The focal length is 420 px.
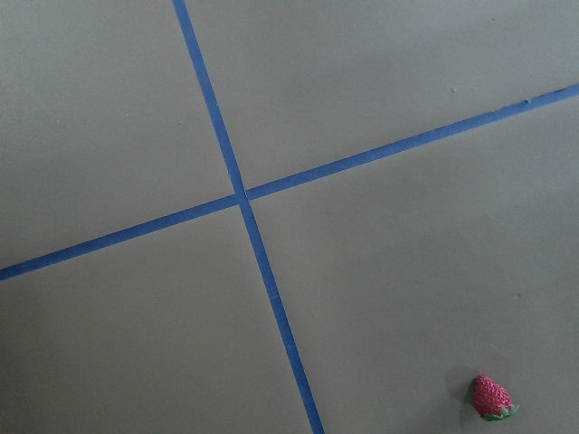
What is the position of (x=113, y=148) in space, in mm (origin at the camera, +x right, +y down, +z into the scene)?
(-156, -63, 372)

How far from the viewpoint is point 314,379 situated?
1.227 ft

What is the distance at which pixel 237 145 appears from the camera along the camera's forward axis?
0.373 m

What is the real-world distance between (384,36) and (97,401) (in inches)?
16.24

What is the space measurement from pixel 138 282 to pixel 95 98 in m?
0.168

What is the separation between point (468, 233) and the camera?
0.373m

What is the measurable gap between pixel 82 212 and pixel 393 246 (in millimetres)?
276

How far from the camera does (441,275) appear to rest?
373mm

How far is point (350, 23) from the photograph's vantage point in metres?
0.372

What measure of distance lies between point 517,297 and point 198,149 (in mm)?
313

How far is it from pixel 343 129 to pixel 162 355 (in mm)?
257

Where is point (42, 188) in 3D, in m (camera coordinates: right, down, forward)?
(-0.220, -0.027, 0.372)

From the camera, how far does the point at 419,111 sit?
14.68 inches

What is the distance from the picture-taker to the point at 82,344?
373 millimetres

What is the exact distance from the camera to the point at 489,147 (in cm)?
37.3

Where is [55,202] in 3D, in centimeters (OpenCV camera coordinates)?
(-20.7, -1.5, 37.2)

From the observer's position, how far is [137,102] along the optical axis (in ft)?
1.221

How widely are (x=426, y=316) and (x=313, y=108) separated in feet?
0.687
